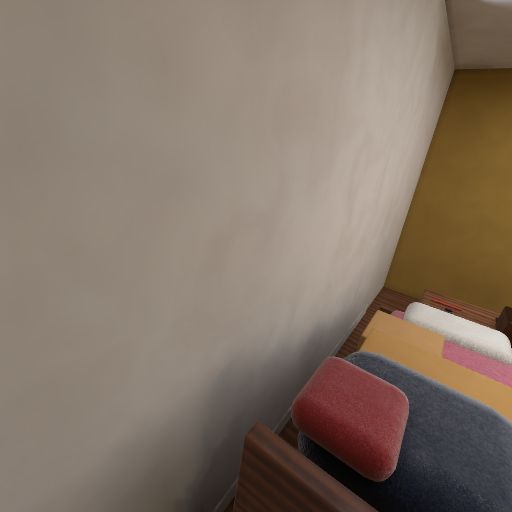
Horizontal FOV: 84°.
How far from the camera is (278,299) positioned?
1205 mm

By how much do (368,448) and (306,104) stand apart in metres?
0.969

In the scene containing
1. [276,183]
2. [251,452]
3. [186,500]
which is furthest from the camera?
[186,500]

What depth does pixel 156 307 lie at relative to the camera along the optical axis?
2.133ft

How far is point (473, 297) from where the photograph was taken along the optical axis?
3623mm

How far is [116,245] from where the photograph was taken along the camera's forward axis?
1.709 feet

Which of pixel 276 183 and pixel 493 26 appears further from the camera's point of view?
pixel 493 26

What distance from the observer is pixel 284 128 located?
0.841 m

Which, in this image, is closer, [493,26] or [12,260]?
[12,260]

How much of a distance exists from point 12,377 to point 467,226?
14.099ft

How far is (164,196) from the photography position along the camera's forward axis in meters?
0.572

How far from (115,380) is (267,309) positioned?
63.8 cm

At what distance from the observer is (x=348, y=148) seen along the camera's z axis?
1313mm

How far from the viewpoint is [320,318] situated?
1867 millimetres

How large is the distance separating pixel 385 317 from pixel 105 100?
1750mm

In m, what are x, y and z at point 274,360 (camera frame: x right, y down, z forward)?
(0.092, 0.519, 1.403)

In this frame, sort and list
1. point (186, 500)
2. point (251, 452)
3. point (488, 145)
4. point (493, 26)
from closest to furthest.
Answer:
point (251, 452), point (186, 500), point (493, 26), point (488, 145)

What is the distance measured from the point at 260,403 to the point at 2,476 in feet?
3.669

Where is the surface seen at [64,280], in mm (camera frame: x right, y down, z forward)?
(-315, 40, 465)

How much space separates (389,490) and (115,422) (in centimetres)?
66.3

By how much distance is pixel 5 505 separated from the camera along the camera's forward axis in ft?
1.656

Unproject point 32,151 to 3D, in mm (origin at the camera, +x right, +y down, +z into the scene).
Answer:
(-300, -140, 379)

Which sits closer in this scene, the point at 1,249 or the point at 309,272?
the point at 1,249
